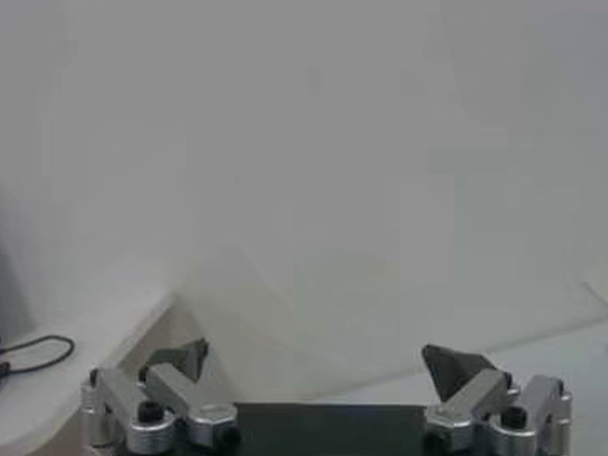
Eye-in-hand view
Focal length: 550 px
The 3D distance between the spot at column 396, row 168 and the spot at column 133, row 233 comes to 36 cm.
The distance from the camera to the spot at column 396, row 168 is 69 cm.
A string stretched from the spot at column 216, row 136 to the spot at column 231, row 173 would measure 5 cm.
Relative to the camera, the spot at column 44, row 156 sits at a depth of 73 cm.
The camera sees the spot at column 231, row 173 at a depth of 71 cm.
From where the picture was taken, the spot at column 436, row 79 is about 66 cm away.
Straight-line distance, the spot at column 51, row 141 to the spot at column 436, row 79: 51 cm.
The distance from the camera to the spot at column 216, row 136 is 70 cm.
